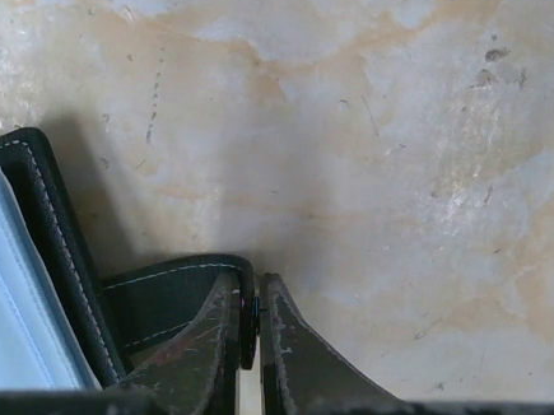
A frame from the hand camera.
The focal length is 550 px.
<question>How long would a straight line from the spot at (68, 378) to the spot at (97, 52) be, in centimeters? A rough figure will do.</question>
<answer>9 cm.</answer>
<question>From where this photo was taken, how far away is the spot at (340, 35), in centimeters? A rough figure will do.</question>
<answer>13 cm.</answer>
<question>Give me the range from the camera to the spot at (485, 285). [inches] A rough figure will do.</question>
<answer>6 in.</answer>
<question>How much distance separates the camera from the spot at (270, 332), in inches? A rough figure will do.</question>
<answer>4 in.</answer>
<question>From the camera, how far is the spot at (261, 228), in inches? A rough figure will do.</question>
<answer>6 in.</answer>
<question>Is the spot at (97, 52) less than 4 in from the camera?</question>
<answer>No.</answer>
